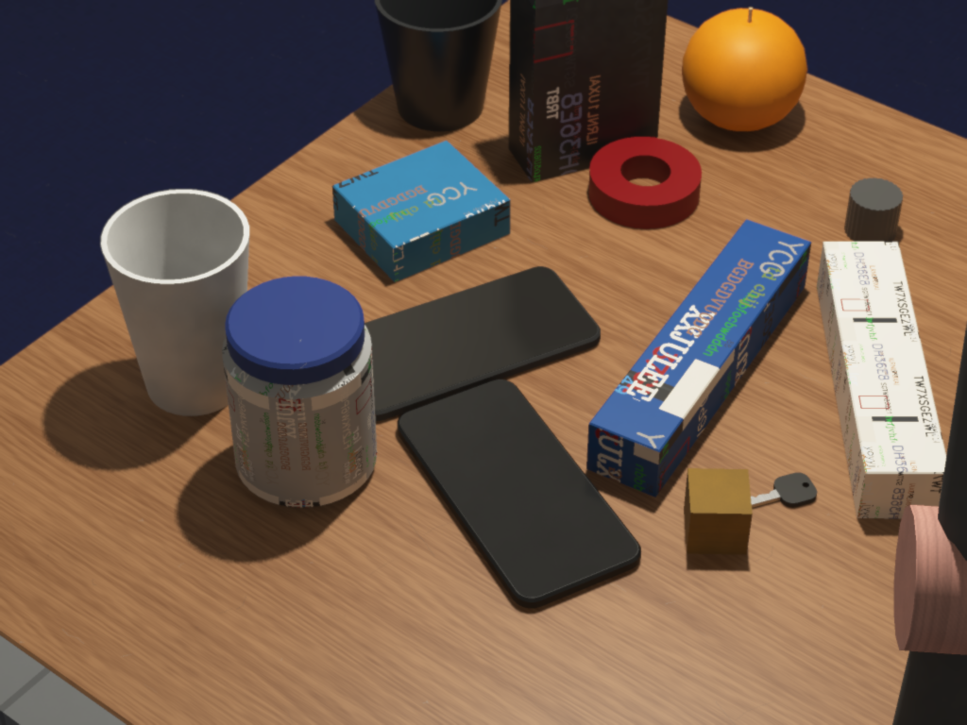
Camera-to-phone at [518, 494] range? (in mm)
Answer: about 1082 mm
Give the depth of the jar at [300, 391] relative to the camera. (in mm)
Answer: about 1023 mm
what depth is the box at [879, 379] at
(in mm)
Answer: about 1107 mm
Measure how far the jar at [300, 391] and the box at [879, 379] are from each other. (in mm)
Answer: about 323 mm
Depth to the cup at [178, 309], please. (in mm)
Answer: about 1069 mm
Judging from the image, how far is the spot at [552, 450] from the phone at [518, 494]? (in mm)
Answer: about 38 mm
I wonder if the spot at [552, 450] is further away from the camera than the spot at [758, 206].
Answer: no
